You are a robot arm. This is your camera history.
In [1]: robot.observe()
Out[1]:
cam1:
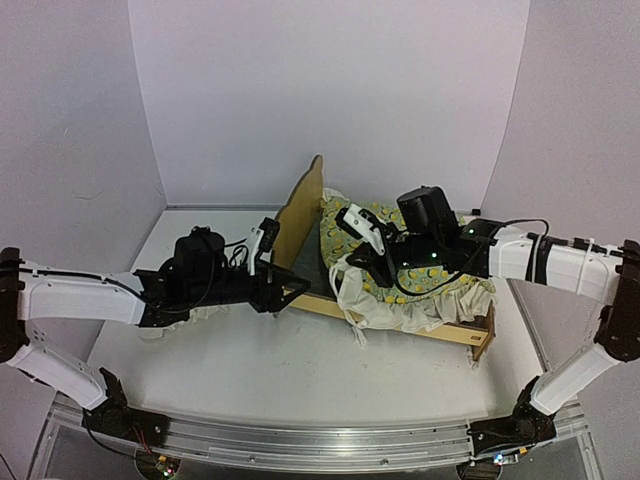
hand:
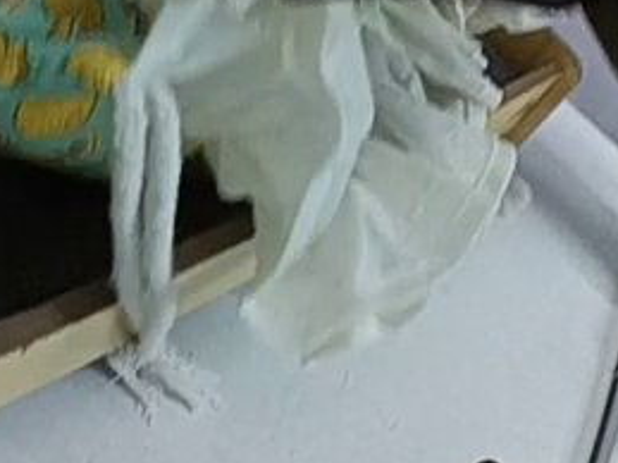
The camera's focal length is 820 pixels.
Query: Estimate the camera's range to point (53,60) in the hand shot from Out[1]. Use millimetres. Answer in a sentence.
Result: The distance between the lens and point (53,60) in the hand shot from Out[1] is 227 mm.
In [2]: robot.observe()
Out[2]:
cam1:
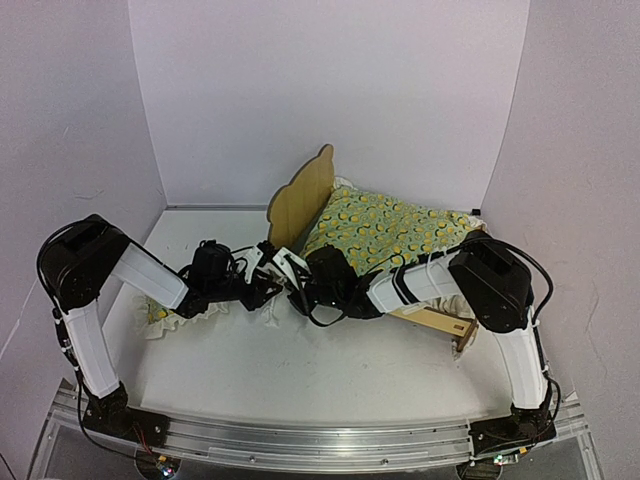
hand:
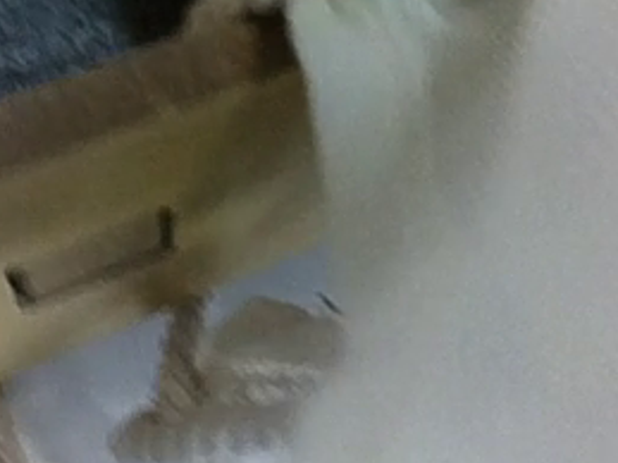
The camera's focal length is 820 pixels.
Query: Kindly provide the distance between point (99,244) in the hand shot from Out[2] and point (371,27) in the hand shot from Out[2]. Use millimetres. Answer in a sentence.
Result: The segment joining point (99,244) in the hand shot from Out[2] and point (371,27) in the hand shot from Out[2] has a length of 44 mm.
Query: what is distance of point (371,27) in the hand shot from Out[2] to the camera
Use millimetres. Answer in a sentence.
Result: In camera coordinates, point (371,27) in the hand shot from Out[2] has a depth of 82 mm.
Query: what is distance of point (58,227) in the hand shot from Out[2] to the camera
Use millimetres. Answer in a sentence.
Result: From where the picture was taken, point (58,227) in the hand shot from Out[2] is about 92 mm away.
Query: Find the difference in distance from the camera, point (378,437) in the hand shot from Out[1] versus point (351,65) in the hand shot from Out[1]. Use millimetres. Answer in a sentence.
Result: Along the optical axis, point (378,437) in the hand shot from Out[1] is offset behind point (351,65) in the hand shot from Out[1] by 198 mm.
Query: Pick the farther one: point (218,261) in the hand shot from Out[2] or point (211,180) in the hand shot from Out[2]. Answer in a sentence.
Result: Of point (218,261) in the hand shot from Out[2] and point (211,180) in the hand shot from Out[2], the one sitting further away is point (218,261) in the hand shot from Out[2].
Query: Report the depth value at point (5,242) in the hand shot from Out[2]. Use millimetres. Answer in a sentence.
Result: The range from the camera to point (5,242) in the hand shot from Out[2] is 89 mm.
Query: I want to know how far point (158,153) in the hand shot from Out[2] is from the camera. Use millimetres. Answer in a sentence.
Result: From where the picture was taken, point (158,153) in the hand shot from Out[2] is about 91 mm away.
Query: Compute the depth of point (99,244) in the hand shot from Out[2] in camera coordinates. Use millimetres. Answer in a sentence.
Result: The picture puts point (99,244) in the hand shot from Out[2] at a depth of 100 mm.
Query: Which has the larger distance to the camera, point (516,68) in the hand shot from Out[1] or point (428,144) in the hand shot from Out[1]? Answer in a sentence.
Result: Depth comparison of point (516,68) in the hand shot from Out[1] and point (428,144) in the hand shot from Out[1]: the farther is point (516,68) in the hand shot from Out[1].
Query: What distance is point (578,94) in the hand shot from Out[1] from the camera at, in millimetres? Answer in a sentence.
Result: In camera coordinates, point (578,94) in the hand shot from Out[1] has a depth of 699 mm.
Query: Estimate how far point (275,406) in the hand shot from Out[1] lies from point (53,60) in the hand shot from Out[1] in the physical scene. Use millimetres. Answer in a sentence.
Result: From point (53,60) in the hand shot from Out[1] to point (275,406) in the hand shot from Out[1] it is 193 mm.
